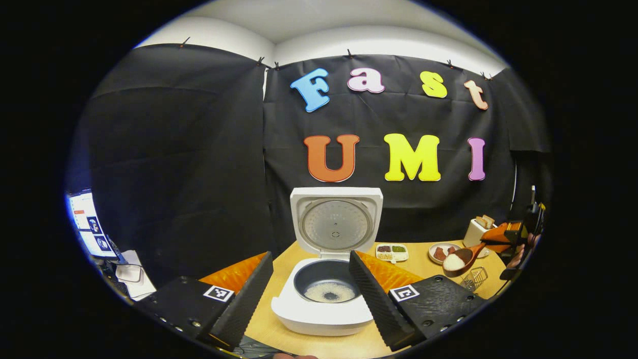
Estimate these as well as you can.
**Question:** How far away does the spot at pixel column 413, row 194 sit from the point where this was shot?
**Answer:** Roughly 77.9 cm.

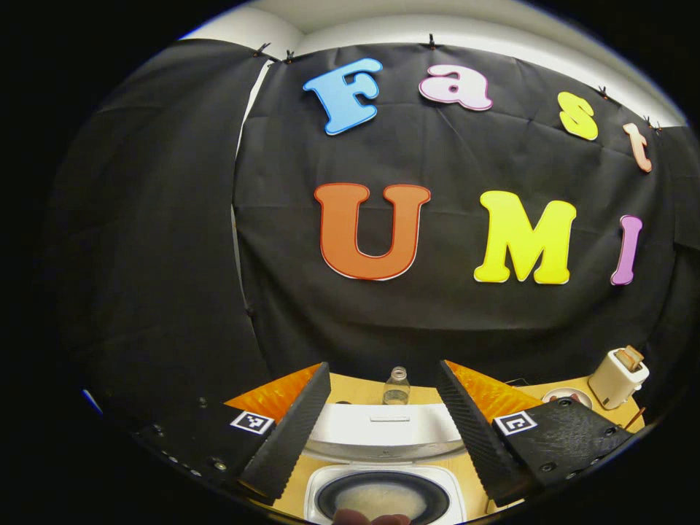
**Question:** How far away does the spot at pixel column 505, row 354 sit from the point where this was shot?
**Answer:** Roughly 57.2 cm.

